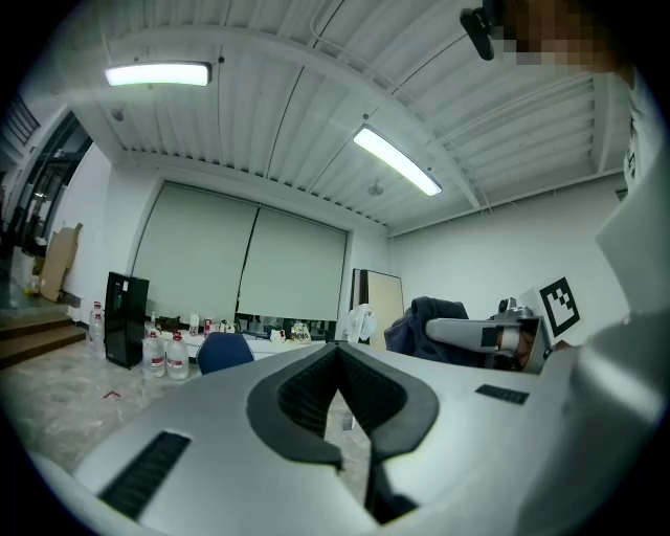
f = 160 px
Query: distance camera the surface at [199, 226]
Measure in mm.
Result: 1984 mm.
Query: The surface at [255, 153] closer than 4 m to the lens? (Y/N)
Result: Y.
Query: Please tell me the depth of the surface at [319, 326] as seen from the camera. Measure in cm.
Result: 293.5 cm.
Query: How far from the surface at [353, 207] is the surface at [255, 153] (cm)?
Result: 189.0 cm.
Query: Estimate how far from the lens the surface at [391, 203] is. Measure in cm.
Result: 261.3 cm.
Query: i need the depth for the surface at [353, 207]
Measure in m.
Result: 2.918 m.
